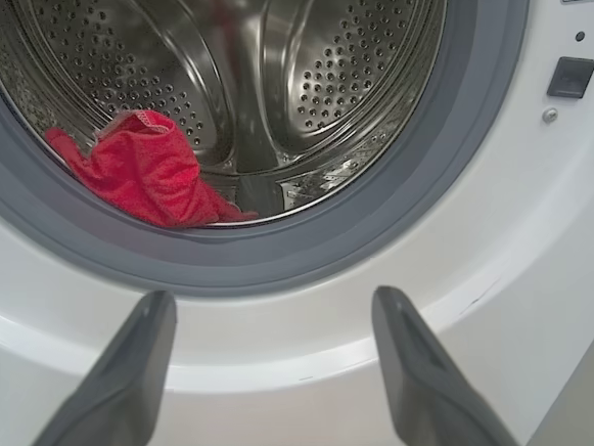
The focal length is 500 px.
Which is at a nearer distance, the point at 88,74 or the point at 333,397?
the point at 333,397

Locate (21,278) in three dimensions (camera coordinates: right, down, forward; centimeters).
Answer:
(-19.7, 4.0, 34.6)

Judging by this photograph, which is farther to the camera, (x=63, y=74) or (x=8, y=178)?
(x=63, y=74)

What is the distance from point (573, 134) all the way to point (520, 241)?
0.078 metres

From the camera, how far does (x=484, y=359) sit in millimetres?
403

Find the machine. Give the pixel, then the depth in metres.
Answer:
(272, 305), 0.381 metres

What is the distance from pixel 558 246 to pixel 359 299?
143 mm

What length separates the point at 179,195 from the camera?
0.387 meters

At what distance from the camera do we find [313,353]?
1.322 feet

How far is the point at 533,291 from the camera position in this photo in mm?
368

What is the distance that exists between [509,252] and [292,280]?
15.6 cm

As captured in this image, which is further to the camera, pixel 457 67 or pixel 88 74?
pixel 88 74

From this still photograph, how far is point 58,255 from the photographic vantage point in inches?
13.40

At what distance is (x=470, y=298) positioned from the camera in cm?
37.2

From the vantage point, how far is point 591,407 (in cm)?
72.7

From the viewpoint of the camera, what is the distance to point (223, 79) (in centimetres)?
68.2

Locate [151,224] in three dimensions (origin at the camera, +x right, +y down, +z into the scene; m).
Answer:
(-0.114, 0.002, 0.389)

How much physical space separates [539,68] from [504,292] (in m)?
0.156
